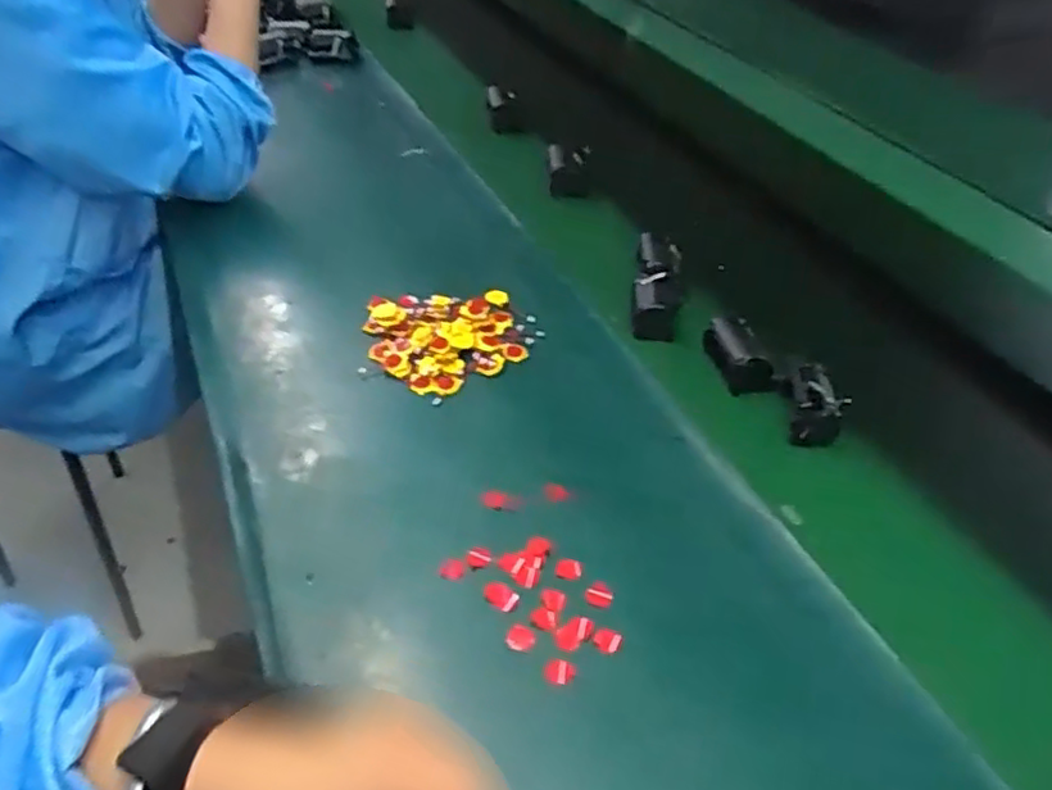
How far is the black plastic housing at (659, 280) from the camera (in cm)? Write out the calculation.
Edge pixels: (662, 238), (652, 340)
Actual size ~ 10.2 cm
Size in the image = sqrt((662 - 652)**2 + (340 - 238)**2) = 102 px
Focal length ~ 800 px
Depth = focal length * actual size / size in the image = 800 * 10.2 / 102 = 80.0 cm
